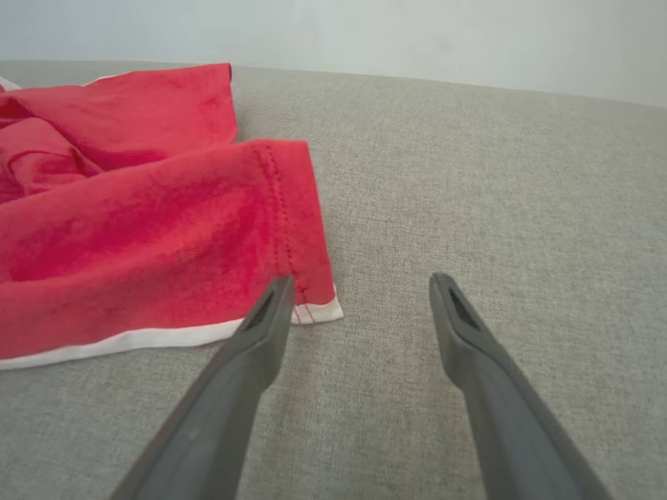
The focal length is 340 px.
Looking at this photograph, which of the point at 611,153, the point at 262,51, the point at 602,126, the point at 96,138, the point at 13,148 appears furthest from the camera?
the point at 262,51

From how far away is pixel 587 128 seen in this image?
25.4 centimetres

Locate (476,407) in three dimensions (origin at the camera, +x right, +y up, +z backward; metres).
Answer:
(0.031, -0.035, -0.069)

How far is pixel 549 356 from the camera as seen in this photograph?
0.119 metres

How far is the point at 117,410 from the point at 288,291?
3.02 inches

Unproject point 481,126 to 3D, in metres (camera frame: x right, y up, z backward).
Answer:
(0.112, 0.093, -0.250)

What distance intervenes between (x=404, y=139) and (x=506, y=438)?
20.9 cm

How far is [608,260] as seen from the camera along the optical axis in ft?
0.494

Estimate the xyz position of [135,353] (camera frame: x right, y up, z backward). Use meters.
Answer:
(-0.075, -0.040, -0.135)

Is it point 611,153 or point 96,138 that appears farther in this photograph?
point 611,153

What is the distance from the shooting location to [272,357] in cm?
8.7

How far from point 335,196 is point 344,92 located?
15.5cm

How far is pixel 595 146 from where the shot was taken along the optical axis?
0.229 meters

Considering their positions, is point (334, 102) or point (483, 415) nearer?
point (483, 415)

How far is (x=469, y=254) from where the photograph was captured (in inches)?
6.21

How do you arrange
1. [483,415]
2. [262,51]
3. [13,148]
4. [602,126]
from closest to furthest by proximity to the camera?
[483,415] → [13,148] → [602,126] → [262,51]

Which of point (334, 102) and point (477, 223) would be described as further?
point (334, 102)

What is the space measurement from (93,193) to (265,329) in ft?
0.298

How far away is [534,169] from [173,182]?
0.202 meters

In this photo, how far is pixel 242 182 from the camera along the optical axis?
5.06 inches

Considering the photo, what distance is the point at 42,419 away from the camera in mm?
121

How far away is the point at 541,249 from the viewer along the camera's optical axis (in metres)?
0.157

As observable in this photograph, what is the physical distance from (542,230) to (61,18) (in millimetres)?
761
